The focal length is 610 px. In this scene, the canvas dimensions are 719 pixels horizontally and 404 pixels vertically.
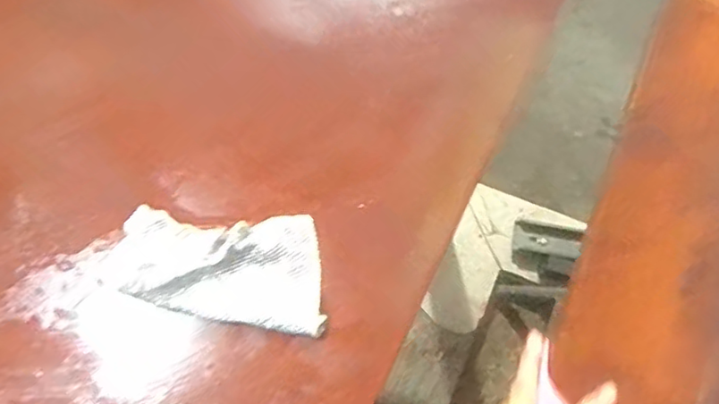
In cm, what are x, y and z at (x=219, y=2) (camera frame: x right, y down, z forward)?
(-14.3, -20.5, 62.7)

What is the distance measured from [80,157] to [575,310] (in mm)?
455

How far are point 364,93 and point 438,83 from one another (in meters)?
0.07

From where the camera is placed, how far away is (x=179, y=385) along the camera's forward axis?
1.661 ft

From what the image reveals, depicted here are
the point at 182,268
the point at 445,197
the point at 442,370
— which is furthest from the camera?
the point at 442,370

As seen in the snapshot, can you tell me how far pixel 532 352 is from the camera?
0.47 meters

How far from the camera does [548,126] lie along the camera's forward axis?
1.30 meters

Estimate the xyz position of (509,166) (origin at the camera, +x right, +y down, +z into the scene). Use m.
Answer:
(0.325, -0.077, 1.330)

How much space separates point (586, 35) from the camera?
1.37 metres

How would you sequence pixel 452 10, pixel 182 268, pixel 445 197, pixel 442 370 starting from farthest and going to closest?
pixel 442 370
pixel 452 10
pixel 445 197
pixel 182 268

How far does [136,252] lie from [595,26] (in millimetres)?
1188

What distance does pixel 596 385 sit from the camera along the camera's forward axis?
0.45 meters

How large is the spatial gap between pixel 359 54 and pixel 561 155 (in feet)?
2.69

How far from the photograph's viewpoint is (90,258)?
53.7 centimetres

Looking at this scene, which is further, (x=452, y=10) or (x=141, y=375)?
(x=452, y=10)

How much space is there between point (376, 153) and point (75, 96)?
0.984 feet

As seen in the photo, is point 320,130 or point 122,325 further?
point 320,130

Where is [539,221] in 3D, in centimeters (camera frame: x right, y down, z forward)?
(34.9, 3.7, 118.8)

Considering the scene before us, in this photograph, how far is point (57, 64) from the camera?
2.022 ft

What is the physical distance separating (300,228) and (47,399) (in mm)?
250

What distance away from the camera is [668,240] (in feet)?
1.59

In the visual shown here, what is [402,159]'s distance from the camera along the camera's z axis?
0.56 m

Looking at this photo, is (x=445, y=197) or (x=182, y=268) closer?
(x=182, y=268)
